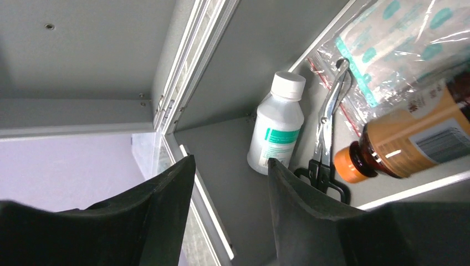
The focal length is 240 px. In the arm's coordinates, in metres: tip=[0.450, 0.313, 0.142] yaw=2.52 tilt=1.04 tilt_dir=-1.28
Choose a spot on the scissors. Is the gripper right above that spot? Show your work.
Scissors: pixel (320, 171)
Spot straight below the gripper: (339, 128)
Error right in the picture ≈ -0.012 m
Error up in the picture ≈ -0.047 m
Picture right, in the arm's axes = (cos(yaw), sin(yaw)) = (cos(2.52), sin(2.52)) = (-0.813, 0.582)
Picture up, in the arm's axes = (-sin(yaw), cos(yaw)) = (-0.582, -0.813)
Move = error right * picture right + error up * picture up = -0.012 * (-0.813, 0.582) + (-0.047) * (-0.582, -0.813) = (0.037, 0.031) m
Goal = tip + move = (0.450, 0.313) + (0.037, 0.031) = (0.487, 0.344) m
Length of the move = sqrt(0.037^2 + 0.031^2) = 0.048 m
Lined up (within 0.02 m)? 0.048 >= 0.02, so no
